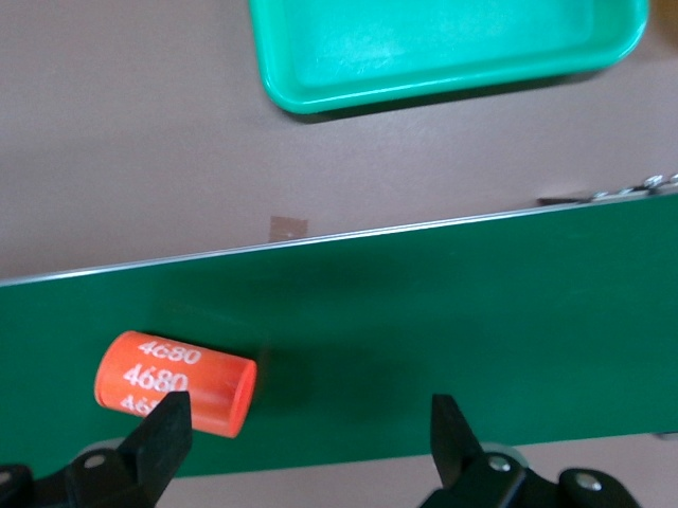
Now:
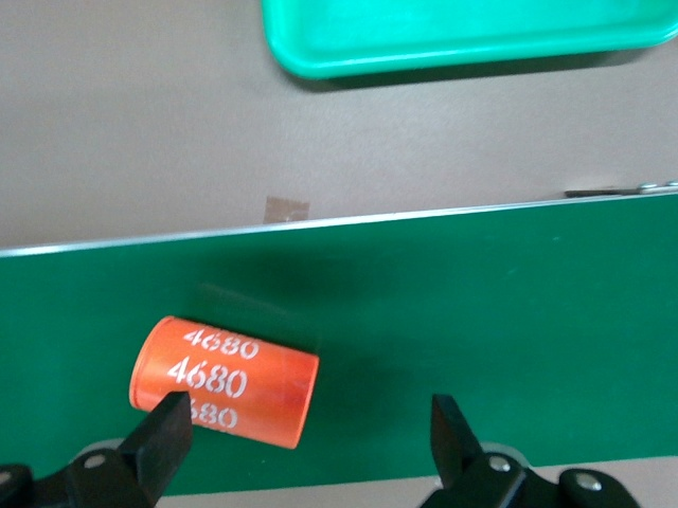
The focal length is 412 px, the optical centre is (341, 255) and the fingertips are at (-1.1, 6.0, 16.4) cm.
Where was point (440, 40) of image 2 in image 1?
[415, 71]
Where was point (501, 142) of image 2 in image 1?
[476, 157]
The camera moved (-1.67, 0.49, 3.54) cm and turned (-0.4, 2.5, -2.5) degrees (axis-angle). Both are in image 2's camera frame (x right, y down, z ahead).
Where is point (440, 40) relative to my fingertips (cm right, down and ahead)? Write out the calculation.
In image 1: (415, 71)
Lens distortion: small
With the camera's turn undone = (415, 71) rotated by (0.4, -2.5, 2.5) degrees = (405, 72)
Parallax in x = 405 - 440 = -35 px
Pixels from centre = 405 - 341 = 64 px
Depth = (focal length × move right - pixels from centre × move ahead) / parallax = (412 × (-1.67) - 64 × 3.54) / (-35) = (-688.04 - 226.56) / (-35) = -914.6 / (-35) = 26.1 cm
Right of the camera ≈ 6.3 cm
Down from the camera ≈ -13.8 cm
Offset = (right, down, depth) - fingertips = (6.3, -13.8, 26.1) - (-1.1, 6.0, 16.4) = (7.4, -19.8, 9.7) cm
Between the fingers? no
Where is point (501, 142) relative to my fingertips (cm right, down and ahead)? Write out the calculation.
In image 1: (476, 157)
Lens distortion: small
With the camera's turn undone = (476, 157) rotated by (0.4, -2.5, 2.5) degrees = (461, 161)
Parallax in x = 461 - 501 = -40 px
Pixels from centre = 461 - 341 = 120 px
Depth = (focal length × move right - pixels from centre × move ahead) / parallax = (412 × (-1.67) - 120 × 3.54) / (-40) = (-688.04 - 424.8) / (-40) = -1112.84 / (-40) = 27.8 cm
Right of the camera = (x - centre x) × depth / focal length = (501 - 341) × 27.8 / 412 = 10.8 cm
Down from the camera = (y - centre y) × depth / focal length = (142 - 255) × 27.8 / 412 = -7.6 cm
Offset = (right, down, depth) - fingertips = (10.8, -7.6, 27.8) - (-1.1, 6.0, 16.4) = (11.9, -13.6, 11.4) cm
Between the fingers? no
